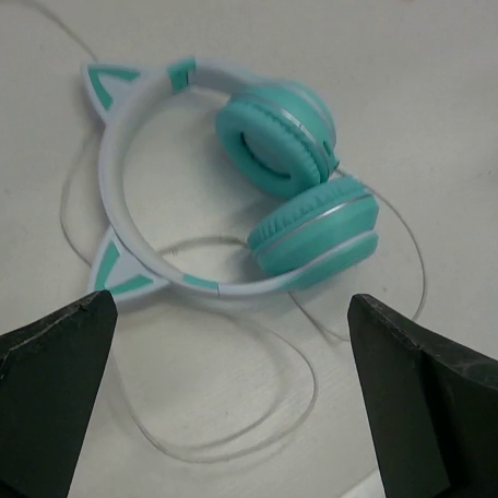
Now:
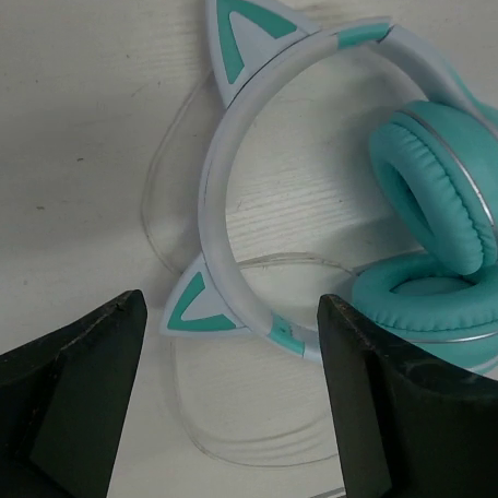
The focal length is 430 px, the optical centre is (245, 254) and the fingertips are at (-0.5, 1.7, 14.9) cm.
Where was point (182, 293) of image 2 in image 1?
[100, 263]
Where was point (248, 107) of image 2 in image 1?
[123, 122]
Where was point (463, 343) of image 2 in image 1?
[327, 216]
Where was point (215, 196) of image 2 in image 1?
[113, 184]
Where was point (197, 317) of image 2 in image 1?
[117, 282]
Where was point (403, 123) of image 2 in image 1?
[233, 100]
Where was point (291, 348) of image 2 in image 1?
[204, 285]
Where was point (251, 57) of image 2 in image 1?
[116, 93]
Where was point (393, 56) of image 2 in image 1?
[208, 81]
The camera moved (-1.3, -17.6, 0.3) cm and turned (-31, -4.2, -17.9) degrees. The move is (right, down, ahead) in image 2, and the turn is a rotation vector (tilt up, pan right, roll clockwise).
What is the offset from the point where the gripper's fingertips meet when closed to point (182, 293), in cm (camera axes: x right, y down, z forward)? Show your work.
In image 1: (100, 263)
Lens distortion: small
With the camera's turn undone = (100, 263) rotated by (31, 4.2, 17.9) degrees = (157, -37)
Shift in y = -37 - 293 = -330 px
Pixels from centre = -37 - 254 = -291 px
Depth = (focal length × move down - pixels from centre × move ahead) / shift = (430 × (-17.6) - (-291) × 0.3) / (-330) = (-7568 - (-87.3)) / (-330) = -7480.7 / (-330) = 22.7 cm
Right of the camera = (x - centre x) × depth / focal length = (182 - 245) × 22.7 / 430 = -3.3 cm
Down from the camera = (y - centre y) × depth / focal length = (293 - 254) × 22.7 / 430 = 2.1 cm
Offset = (right, down, depth) - fingertips = (-3.3, 2.1, 22.7) - (-0.5, 1.7, 14.9) = (-2.8, 0.4, 7.8) cm
Is that point where the fingertips would close? no
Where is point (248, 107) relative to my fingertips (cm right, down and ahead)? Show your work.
In image 1: (123, 122)
Lens distortion: small
With the camera's turn undone = (123, 122) rotated by (31, 4.2, 17.9) degrees = (223, -262)
Shift in y = -262 - 107 = -369 px
Pixels from centre = -262 - 254 = -516 px
Depth = (focal length × move down - pixels from centre × move ahead) / shift = (430 × (-17.6) - (-516) × 0.3) / (-369) = (-7568 - (-154.8)) / (-369) = -7413.2 / (-369) = 20.1 cm
Right of the camera = (x - centre x) × depth / focal length = (248 - 245) × 20.1 / 430 = 0.1 cm
Down from the camera = (y - centre y) × depth / focal length = (107 - 254) × 20.1 / 430 = -6.9 cm
Offset = (right, down, depth) - fingertips = (0.1, -6.9, 20.1) - (-0.5, 1.7, 14.9) = (0.6, -8.6, 5.2) cm
Is that point where the fingertips would close? no
